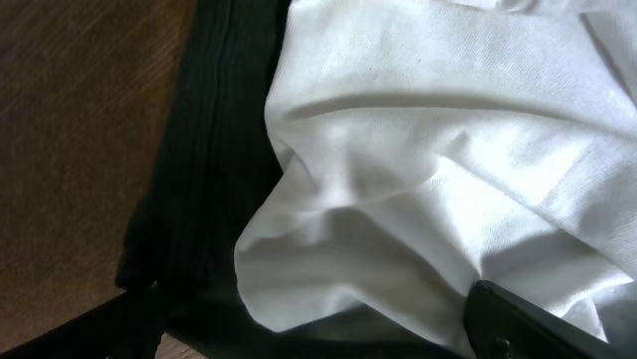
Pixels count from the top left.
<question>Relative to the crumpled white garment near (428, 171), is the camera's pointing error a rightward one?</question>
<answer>No</answer>
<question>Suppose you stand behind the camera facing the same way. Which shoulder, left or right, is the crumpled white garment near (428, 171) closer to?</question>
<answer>Right</answer>
